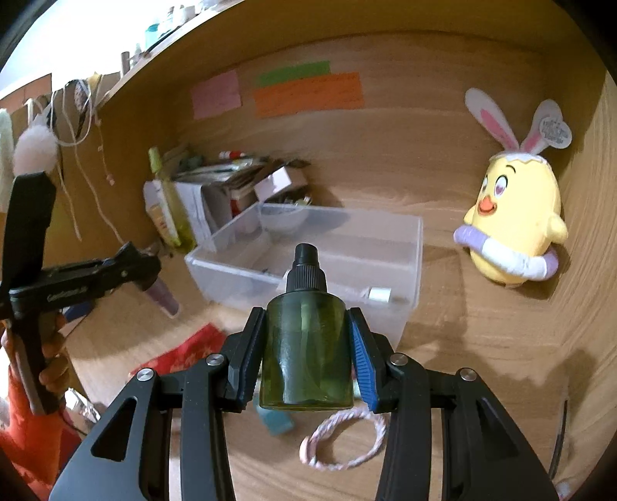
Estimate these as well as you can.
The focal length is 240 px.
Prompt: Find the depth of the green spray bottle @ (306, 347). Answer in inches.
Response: 3.5 in

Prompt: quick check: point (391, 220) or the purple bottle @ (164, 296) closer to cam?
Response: The purple bottle @ (164, 296)

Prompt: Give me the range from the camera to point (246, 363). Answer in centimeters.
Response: 7.6 cm

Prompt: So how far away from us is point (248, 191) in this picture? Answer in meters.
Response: 0.409 m

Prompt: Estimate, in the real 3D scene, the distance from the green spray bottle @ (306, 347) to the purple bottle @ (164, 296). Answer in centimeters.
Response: 17.0 cm

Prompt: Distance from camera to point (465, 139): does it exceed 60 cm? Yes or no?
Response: No

